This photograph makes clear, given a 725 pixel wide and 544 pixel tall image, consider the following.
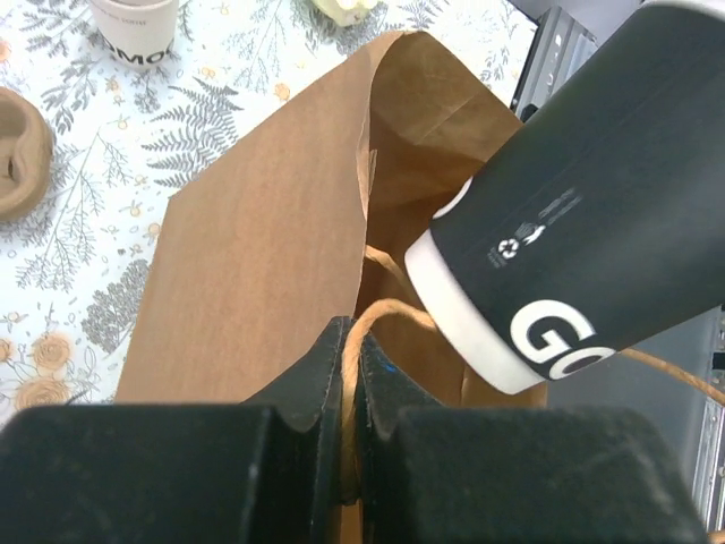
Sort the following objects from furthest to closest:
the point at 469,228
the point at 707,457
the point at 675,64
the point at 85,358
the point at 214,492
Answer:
1. the point at 707,457
2. the point at 85,358
3. the point at 469,228
4. the point at 675,64
5. the point at 214,492

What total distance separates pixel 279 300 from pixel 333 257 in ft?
0.109

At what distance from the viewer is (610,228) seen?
0.110m

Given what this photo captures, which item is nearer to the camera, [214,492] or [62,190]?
[214,492]

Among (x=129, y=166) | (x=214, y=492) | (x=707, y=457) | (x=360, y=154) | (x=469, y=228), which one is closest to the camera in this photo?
(x=214, y=492)

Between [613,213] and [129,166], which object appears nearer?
[613,213]

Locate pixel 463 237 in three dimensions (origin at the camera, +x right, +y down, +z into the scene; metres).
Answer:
(0.033, -0.012, 0.135)

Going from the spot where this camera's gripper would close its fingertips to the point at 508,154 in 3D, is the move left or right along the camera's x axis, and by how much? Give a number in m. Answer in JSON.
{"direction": "right", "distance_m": 0.048}

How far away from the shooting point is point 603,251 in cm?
11.2

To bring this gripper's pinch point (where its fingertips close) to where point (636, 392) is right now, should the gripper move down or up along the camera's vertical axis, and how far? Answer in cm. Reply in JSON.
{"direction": "down", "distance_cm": 15.5}

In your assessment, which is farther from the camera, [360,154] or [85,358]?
[85,358]

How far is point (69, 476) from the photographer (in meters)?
0.030

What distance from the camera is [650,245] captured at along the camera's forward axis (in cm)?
10.7

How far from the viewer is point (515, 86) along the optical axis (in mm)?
643

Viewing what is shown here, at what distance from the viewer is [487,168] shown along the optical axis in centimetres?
14.0

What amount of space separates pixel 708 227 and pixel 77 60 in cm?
52.0

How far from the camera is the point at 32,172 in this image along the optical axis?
34.5cm

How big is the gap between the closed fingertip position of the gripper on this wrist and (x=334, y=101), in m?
0.098

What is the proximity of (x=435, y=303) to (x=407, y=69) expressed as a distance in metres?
0.116

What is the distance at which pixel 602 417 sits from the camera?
33mm

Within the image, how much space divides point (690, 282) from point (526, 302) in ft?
0.127

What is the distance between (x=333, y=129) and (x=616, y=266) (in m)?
0.115

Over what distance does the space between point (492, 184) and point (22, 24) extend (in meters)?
0.499

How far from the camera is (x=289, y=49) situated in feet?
1.691

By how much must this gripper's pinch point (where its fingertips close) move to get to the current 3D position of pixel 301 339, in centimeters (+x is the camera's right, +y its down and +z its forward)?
(-1.7, 0.5, 1.1)

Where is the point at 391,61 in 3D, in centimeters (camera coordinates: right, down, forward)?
(1.6, -9.1, 18.9)

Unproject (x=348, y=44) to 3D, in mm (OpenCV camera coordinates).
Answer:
(-6, -286, 547)
